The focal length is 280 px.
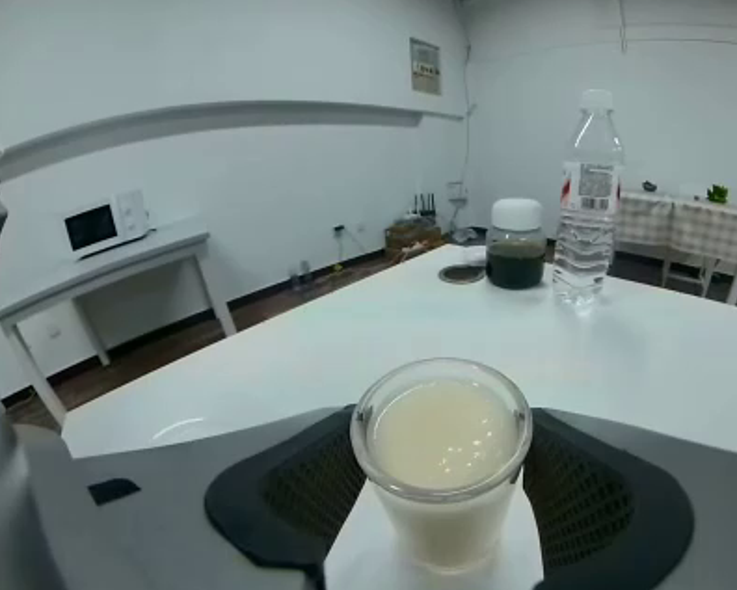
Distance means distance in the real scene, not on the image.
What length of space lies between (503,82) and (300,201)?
241.4 centimetres

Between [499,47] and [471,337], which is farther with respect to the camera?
[499,47]

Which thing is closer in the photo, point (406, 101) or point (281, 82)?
point (281, 82)

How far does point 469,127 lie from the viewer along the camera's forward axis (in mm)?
2789

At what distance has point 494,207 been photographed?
30.3 centimetres

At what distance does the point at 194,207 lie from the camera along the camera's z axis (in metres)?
1.815

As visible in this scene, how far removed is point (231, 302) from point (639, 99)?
3.743 metres

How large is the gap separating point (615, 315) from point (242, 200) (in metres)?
2.230

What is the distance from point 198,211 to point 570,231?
7.163ft

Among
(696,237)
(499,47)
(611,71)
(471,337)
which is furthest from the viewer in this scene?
(499,47)

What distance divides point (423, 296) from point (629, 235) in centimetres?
162.3

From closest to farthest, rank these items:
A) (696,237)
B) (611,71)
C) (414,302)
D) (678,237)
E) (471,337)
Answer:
(471,337) < (414,302) < (696,237) < (678,237) < (611,71)

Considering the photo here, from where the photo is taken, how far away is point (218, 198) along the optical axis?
6.186 ft

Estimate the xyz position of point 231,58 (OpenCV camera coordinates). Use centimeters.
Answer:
(-99.7, -149.6, 148.7)

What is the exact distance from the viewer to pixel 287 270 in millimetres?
2351

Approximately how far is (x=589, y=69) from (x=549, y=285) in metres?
2.879

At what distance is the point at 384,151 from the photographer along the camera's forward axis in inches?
96.70

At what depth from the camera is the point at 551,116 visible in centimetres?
199.9

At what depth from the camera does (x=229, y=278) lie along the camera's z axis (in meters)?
2.102

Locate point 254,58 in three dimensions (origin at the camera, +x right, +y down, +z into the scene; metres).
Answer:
(-0.873, -1.552, 1.556)

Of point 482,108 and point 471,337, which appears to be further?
point 482,108

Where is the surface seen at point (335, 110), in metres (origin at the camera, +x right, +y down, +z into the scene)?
(-0.333, -1.500, 2.090)

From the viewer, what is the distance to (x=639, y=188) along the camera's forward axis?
1600 millimetres
